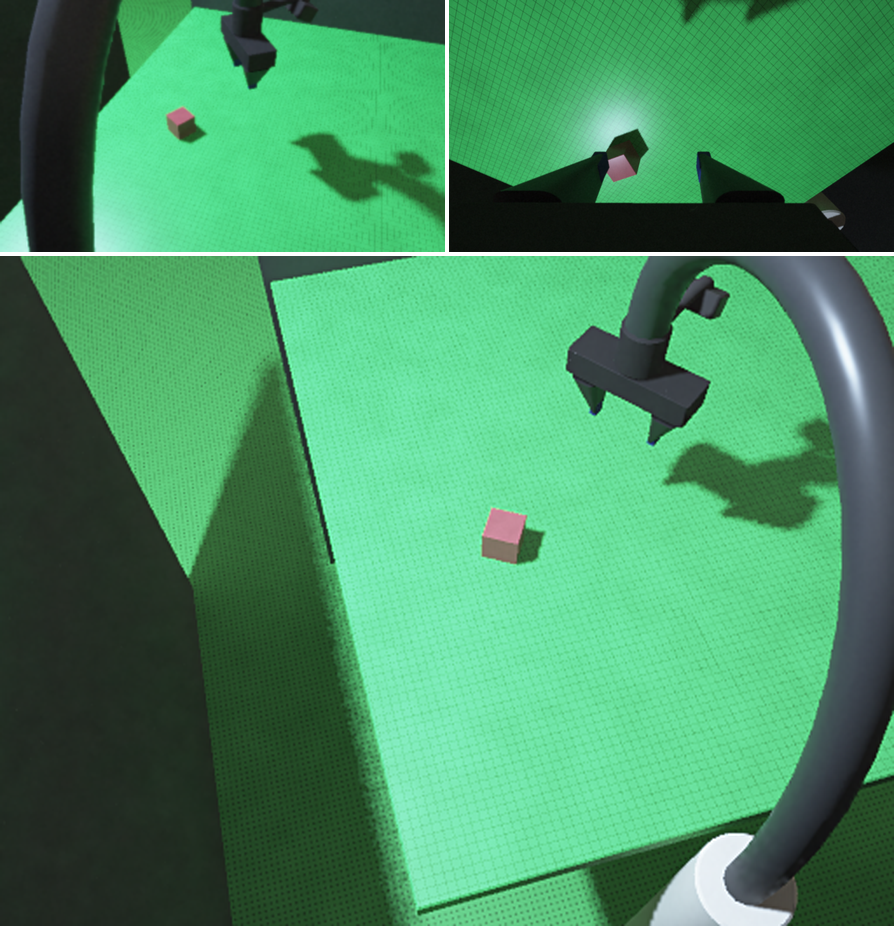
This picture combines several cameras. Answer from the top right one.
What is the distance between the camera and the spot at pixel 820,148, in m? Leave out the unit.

0.306

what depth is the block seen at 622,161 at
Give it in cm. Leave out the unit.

26.3

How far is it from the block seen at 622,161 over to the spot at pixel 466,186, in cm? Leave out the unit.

64.1

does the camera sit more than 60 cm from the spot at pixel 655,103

no

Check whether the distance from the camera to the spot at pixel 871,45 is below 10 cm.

no

